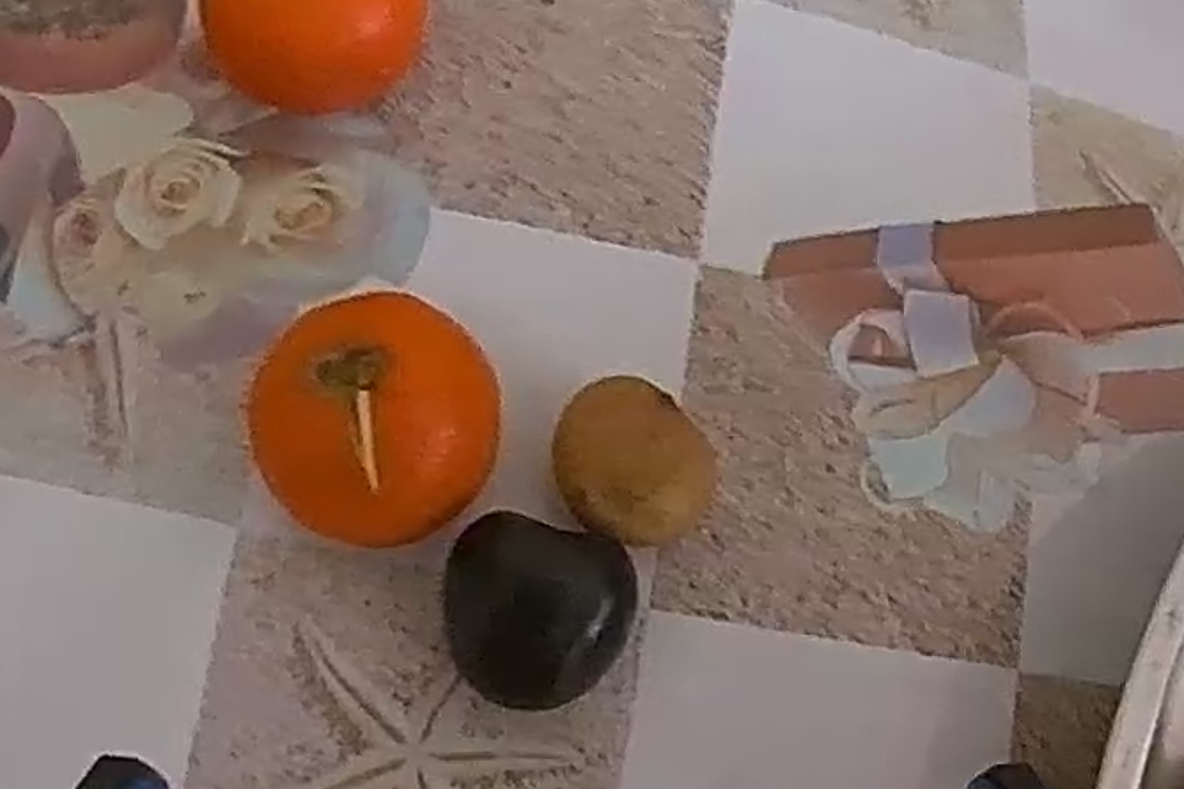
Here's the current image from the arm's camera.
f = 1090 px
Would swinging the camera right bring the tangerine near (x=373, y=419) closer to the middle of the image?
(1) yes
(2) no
2
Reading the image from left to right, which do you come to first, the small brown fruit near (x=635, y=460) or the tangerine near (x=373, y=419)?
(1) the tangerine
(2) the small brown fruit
1
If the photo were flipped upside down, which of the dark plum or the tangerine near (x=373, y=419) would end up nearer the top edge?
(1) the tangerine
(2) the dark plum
2
